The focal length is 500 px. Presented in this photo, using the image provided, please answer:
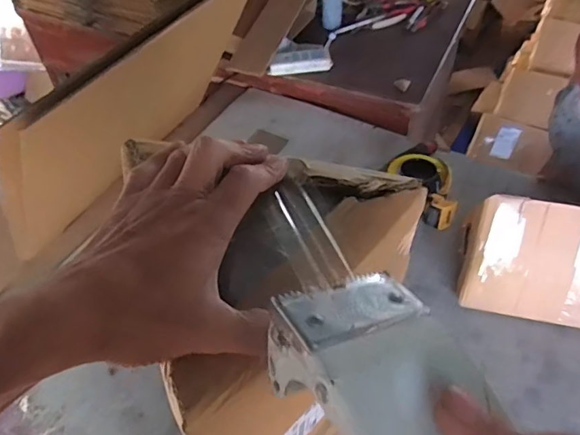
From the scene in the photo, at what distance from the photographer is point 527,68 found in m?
2.069

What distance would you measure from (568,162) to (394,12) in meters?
0.663

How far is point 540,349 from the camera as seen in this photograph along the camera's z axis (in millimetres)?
838

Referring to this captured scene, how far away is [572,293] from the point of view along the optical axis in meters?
0.846

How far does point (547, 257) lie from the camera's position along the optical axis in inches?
32.84

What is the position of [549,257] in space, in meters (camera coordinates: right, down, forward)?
(0.433, 0.069, 0.834)

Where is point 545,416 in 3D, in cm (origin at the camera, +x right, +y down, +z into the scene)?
(39.1, 30.6, 74.6)

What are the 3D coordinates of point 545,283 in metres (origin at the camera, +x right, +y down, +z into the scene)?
(0.435, 0.113, 0.847)

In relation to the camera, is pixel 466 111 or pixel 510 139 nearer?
pixel 510 139

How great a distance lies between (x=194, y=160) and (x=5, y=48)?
1969 millimetres

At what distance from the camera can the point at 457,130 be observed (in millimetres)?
2290

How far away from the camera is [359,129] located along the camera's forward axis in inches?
48.47

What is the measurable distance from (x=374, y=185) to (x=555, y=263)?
0.653 m

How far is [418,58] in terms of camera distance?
1.321 meters

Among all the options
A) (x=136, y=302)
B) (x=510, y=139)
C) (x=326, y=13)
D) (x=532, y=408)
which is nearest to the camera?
(x=136, y=302)

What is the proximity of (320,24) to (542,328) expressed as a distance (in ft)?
3.268

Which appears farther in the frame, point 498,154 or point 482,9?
point 482,9

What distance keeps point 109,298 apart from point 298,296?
0.298ft

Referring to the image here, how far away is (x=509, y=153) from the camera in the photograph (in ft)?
6.940

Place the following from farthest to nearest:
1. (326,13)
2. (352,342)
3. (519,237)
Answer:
(326,13), (519,237), (352,342)

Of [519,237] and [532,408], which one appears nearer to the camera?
[532,408]

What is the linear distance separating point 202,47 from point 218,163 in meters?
0.877

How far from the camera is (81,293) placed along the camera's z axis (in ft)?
0.755
